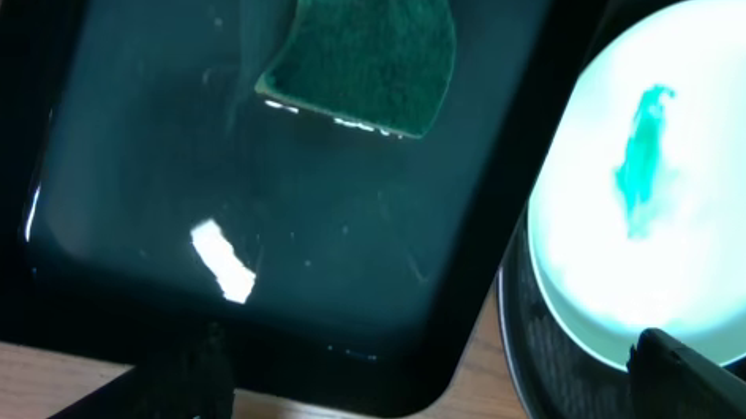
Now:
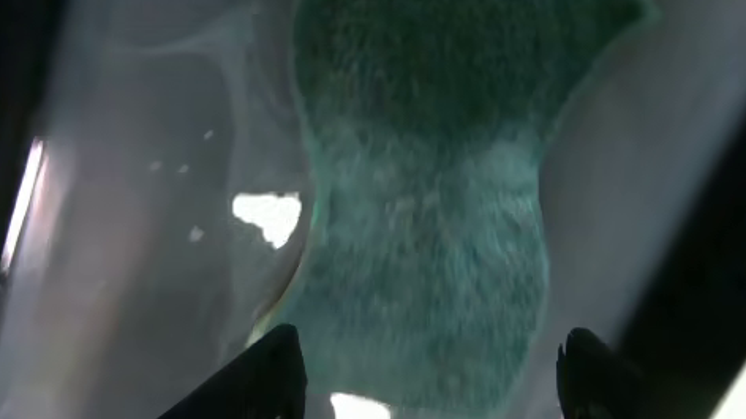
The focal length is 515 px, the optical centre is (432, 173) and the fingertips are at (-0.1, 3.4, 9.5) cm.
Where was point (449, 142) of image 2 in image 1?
out of view
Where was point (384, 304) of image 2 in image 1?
[351, 35]
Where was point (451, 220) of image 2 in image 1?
out of view
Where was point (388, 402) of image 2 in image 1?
[354, 112]
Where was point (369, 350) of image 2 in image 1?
[340, 71]
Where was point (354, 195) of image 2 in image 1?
out of view
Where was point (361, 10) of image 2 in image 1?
out of view
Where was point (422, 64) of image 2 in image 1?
out of view
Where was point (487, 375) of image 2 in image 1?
[420, 96]
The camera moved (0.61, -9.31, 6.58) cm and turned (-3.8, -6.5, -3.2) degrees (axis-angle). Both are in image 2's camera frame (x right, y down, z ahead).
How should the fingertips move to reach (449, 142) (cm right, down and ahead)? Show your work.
Match in image 1: out of view, so can't triangulate
Depth by eye ≈ 10.8 cm
Right of the camera = (x - centre x) · depth / focal length = (449 - 432) · 10.8 / 515 = 0.4 cm
Down from the camera = (y - centre y) · depth / focal length = (142 - 173) · 10.8 / 515 = -0.7 cm
From the fingertips = (right, down, depth) - fingertips = (0.4, -0.7, 10.8) - (-0.1, 3.4, 9.5) = (0.5, -4.1, 1.3) cm
If I closed now, would that point be between the fingertips? no
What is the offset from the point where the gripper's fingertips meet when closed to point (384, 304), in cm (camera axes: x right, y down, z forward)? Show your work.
Match in image 1: (351, 35)
Lens distortion: small
Corrected for the turn = (351, 35) rotated by (3.8, 6.5, 3.2) degrees = (418, -3)
Shift in y = -3 - 304 = -307 px
Pixels from centre = -3 - 173 = -176 px
Depth = (focal length · move down - pixels from centre · move ahead) / shift = (515 · (-9.31) - (-176) · 6.58) / (-307) = (-4794.65 - (-1158.08)) / (-307) = -3636.57 / (-307) = 11.8 cm
Right of the camera = (x - centre x) · depth / focal length = (384 - 432) · 11.8 / 515 = -1.1 cm
Down from the camera = (y - centre y) · depth / focal length = (304 - 173) · 11.8 / 515 = 3.0 cm
From the fingertips = (right, down, depth) - fingertips = (-1.1, 3.0, 11.8) - (-0.1, 3.4, 9.5) = (-1.0, -0.4, 2.3) cm
If I closed now, would that point be between the fingertips? no
